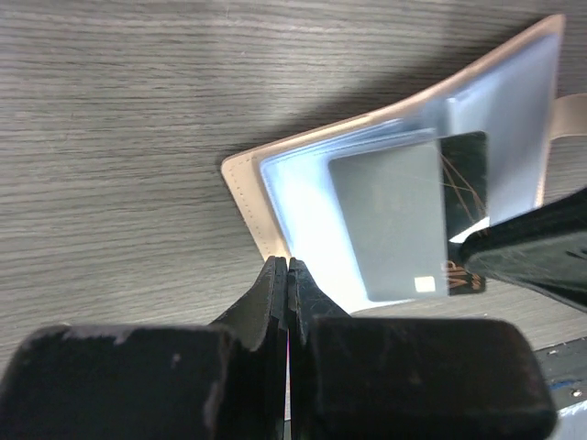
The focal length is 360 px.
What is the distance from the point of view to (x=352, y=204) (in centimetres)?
14.4

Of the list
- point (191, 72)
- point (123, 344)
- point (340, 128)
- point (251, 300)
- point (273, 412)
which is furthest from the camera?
point (340, 128)

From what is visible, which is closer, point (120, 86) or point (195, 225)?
point (120, 86)

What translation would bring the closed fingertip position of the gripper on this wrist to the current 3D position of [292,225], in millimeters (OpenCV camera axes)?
(2, -17, 3)

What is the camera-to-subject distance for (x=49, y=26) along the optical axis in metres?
0.102

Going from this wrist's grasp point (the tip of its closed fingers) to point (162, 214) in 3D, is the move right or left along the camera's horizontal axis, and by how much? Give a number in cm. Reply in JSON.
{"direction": "left", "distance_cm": 4.8}

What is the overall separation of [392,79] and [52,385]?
0.146 meters

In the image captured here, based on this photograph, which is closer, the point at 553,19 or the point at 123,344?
the point at 123,344

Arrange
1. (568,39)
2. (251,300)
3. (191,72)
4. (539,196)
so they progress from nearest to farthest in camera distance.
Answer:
1. (251,300)
2. (191,72)
3. (568,39)
4. (539,196)

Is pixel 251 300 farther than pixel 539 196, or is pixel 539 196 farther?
pixel 539 196

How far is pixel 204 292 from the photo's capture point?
6.41 inches

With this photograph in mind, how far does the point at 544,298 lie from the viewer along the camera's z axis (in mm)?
260

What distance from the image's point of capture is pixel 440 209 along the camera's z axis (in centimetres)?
13.9

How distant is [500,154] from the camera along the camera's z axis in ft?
0.523

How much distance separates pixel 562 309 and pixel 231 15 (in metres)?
0.311

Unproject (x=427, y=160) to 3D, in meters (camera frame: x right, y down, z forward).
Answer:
(0.048, -0.022, 0.129)

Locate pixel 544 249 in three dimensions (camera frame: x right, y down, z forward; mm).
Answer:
(89, 10, 127)

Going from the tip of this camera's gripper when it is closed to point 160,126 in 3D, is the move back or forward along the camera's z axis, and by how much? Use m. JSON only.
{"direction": "back", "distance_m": 0.025}

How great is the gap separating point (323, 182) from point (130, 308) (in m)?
0.098

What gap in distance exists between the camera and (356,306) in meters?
0.181

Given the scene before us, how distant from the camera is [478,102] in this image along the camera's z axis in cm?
14.6

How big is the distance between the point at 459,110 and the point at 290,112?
6.9 cm

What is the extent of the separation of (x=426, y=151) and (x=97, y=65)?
4.39 inches

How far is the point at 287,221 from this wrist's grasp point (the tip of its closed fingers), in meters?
0.019

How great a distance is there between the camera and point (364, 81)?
140 mm

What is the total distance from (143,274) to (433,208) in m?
0.120

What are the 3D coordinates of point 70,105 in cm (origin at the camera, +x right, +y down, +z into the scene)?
(-7.1, -3.7, 11.3)
